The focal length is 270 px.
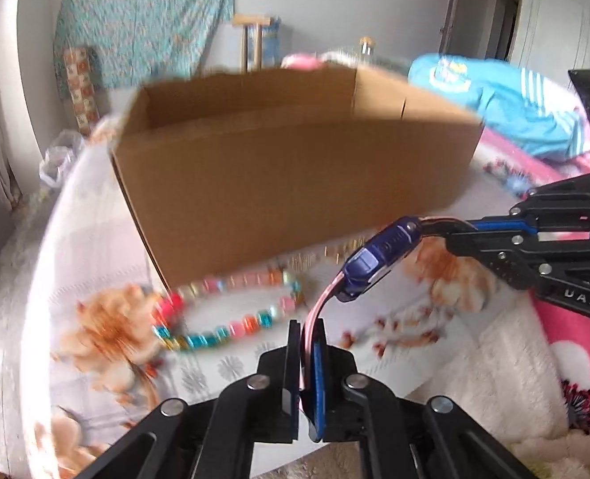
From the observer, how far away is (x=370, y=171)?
0.609ft

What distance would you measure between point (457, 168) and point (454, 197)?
45 millimetres

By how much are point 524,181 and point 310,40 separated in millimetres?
2157

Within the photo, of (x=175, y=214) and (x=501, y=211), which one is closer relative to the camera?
(x=175, y=214)

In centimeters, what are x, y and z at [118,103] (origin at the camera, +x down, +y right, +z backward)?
(-103.7, -128.9, -151.7)

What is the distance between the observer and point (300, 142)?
0.475ft

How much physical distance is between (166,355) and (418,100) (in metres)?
0.34

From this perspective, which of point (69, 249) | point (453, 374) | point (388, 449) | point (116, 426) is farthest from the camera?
point (69, 249)

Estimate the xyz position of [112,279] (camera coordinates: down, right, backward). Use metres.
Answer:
(0.029, -0.145, -0.181)

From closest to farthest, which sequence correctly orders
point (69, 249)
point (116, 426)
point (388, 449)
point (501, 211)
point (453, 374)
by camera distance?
point (388, 449) → point (116, 426) → point (453, 374) → point (69, 249) → point (501, 211)

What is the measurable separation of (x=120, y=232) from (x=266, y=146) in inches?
6.90

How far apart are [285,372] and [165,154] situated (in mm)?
110

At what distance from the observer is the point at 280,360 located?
0.289ft

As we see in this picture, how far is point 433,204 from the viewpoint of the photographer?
257 mm

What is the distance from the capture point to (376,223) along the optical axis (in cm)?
23.8

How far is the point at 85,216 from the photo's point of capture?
0.770 feet

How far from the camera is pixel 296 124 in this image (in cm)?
13.5

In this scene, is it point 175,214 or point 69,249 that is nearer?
point 175,214

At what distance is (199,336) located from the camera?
0.505 feet

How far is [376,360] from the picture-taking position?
0.493ft

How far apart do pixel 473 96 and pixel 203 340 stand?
30.68 inches

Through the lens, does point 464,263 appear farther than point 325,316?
Yes

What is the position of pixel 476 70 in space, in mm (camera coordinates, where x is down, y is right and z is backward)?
(-563, 570, -607)
